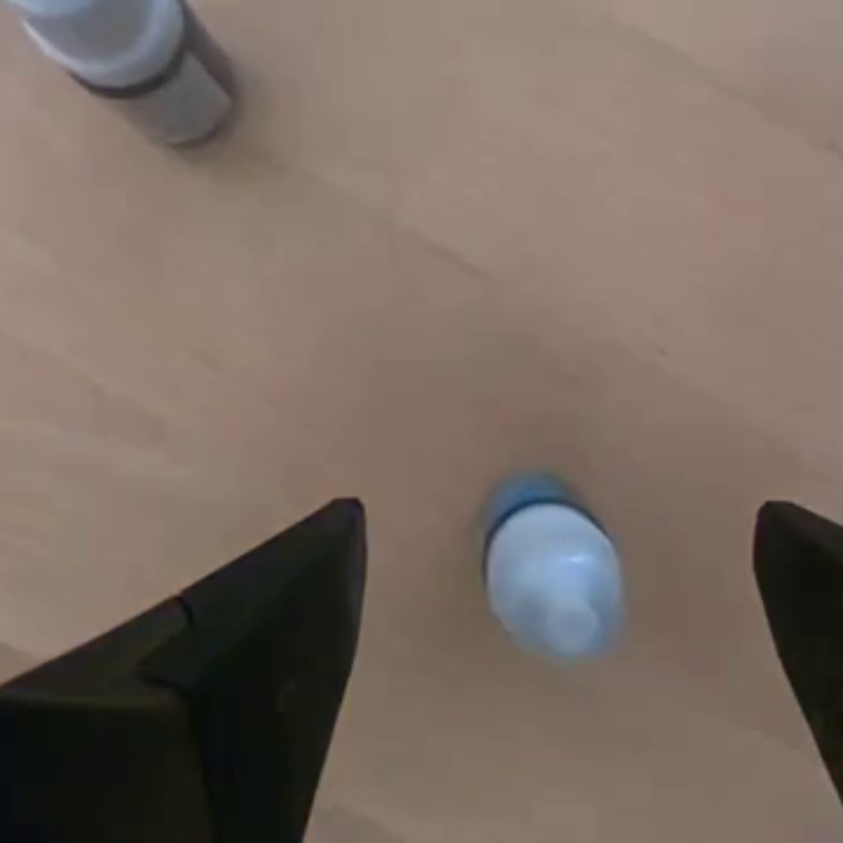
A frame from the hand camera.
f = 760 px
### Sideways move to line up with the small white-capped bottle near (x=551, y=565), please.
0.004 m to the left, roughly.

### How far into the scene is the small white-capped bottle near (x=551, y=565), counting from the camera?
0.094 m.

